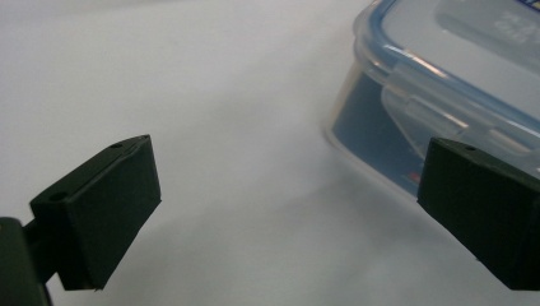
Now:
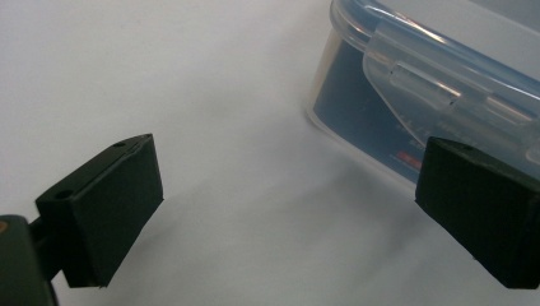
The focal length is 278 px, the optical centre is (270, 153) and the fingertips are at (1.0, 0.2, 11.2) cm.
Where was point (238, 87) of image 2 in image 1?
[263, 105]
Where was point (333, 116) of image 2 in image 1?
[350, 137]
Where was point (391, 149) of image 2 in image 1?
[403, 170]
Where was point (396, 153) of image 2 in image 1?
[408, 174]
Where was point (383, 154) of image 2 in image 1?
[395, 174]
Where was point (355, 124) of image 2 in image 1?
[371, 145]
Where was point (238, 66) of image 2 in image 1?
[263, 86]
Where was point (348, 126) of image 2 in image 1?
[363, 147]
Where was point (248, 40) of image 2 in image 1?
[273, 62]
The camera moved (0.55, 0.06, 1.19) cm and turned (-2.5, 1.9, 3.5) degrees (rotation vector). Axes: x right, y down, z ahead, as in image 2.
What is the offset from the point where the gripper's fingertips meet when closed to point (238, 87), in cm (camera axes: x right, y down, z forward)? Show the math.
Same point in image 1: (263, 105)
Lens distortion: small
Corrected for the turn = (263, 105) rotated by (2.5, -1.9, -3.5) degrees = (250, 93)
Shift in x = 250 - 238 = 12 px
Pixels from centre = 250 - 270 = -20 px
Depth = (focal length * move right - pixels from centre * move ahead) / shift = (278 * 0.55 - (-20) * 1.19) / 12 = (152.9 - (-23.8)) / 12 = 176.7 / 12 = 14.7 cm
Right of the camera = (x - centre x) * depth / focal length = (238 - 270) * 14.7 / 278 = -1.7 cm
Down from the camera = (y - centre y) * depth / focal length = (87 - 153) * 14.7 / 278 = -3.5 cm
From the fingertips = (right, down, depth) - fingertips = (-1.7, -3.5, 14.7) - (1.0, 0.2, 11.2) = (-2.7, -3.7, 3.5) cm
Would the fingertips close on that exact spot? no
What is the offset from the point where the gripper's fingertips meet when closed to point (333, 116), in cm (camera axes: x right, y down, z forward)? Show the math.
Same point in image 1: (350, 137)
Lens distortion: small
Corrected for the turn = (350, 137) rotated by (2.5, -1.9, -3.5) degrees = (339, 120)
Shift in x = 339 - 333 = 6 px, too small to triangulate
Depth ≈ 12.4 cm
Right of the camera = (x - centre x) * depth / focal length = (333 - 270) * 12.4 / 278 = 2.8 cm
Down from the camera = (y - centre y) * depth / focal length = (116 - 153) * 12.4 / 278 = -1.7 cm
From the fingertips = (right, down, depth) - fingertips = (2.8, -1.7, 12.4) - (1.0, 0.2, 11.2) = (1.8, -1.9, 1.2) cm
Would the fingertips close on that exact spot? no
